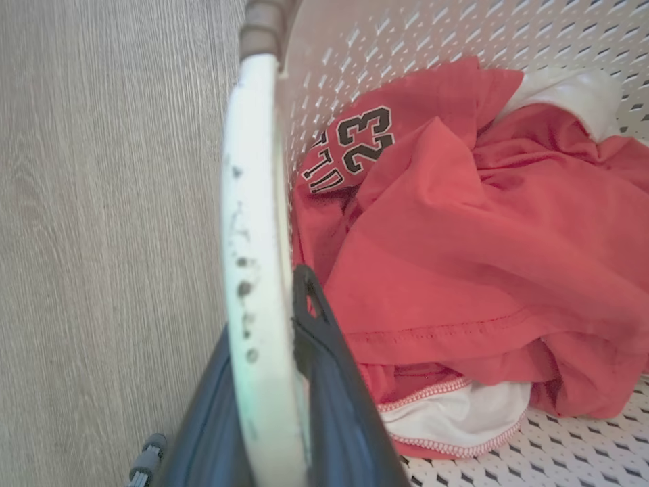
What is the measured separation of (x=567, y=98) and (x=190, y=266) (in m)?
0.34

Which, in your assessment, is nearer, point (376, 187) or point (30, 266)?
point (376, 187)

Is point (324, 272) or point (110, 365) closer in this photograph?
point (324, 272)

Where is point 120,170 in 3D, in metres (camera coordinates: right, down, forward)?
(-0.222, -0.080, 0.337)

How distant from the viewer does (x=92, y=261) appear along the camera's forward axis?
33.3 centimetres

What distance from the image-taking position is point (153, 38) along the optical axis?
34.6 centimetres

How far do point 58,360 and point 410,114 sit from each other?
0.42 m

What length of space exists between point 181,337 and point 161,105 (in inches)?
10.21

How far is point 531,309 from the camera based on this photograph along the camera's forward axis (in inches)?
6.21

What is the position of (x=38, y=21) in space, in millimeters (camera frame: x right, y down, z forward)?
(-318, -248, 320)

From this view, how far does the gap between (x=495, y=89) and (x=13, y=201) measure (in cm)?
44.6

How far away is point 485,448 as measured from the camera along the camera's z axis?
0.18 meters

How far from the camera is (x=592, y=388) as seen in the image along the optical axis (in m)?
0.18

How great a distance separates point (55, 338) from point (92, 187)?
0.17 m

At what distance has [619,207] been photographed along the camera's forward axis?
18.2 centimetres

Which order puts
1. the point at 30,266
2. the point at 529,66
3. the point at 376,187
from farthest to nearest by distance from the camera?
the point at 30,266 → the point at 529,66 → the point at 376,187

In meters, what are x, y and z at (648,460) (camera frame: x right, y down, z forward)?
(0.161, 0.108, 0.171)

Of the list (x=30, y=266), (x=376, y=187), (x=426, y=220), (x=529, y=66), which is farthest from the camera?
(x=30, y=266)

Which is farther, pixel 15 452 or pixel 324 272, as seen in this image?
pixel 15 452

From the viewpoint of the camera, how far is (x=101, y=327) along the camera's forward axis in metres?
0.34

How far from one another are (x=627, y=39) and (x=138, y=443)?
52.2cm

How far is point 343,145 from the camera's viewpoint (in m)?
0.18

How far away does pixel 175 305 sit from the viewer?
0.35m
